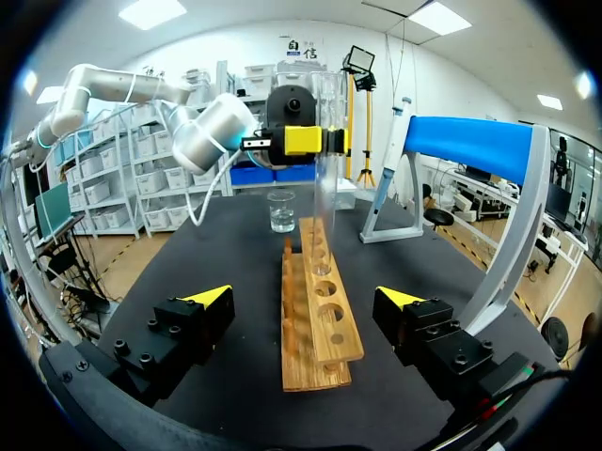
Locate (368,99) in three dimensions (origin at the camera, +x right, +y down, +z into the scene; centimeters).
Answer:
(65.1, -125.2, 170.4)

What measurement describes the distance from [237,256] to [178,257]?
0.457 ft

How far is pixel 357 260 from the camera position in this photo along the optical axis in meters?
0.36

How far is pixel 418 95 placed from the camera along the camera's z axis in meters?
2.06

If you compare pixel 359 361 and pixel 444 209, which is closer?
pixel 359 361

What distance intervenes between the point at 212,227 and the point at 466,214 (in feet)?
9.73

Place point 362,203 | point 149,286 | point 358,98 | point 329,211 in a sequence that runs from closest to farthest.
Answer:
point 329,211
point 149,286
point 362,203
point 358,98

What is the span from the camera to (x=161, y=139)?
5.011ft

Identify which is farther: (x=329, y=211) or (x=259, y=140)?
(x=259, y=140)

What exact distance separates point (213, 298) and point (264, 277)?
25.4 centimetres

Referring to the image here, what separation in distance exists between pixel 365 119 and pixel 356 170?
665mm

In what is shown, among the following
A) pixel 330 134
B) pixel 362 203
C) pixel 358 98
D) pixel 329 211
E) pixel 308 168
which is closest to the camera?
pixel 330 134

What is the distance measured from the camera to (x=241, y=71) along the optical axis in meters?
1.77

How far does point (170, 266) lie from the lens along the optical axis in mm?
331

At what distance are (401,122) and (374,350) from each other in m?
0.35

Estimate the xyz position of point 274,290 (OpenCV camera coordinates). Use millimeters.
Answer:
(-48, 109, 291)

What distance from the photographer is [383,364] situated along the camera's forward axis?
16.7 cm

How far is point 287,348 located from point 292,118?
0.27 metres

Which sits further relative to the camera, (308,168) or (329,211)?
(308,168)

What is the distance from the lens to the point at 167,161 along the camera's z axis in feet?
6.71

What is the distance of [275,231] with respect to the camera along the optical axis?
0.47 meters

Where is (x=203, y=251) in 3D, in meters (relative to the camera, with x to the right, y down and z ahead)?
(-0.222, 0.068, 0.390)

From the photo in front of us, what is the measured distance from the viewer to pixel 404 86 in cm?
200.2
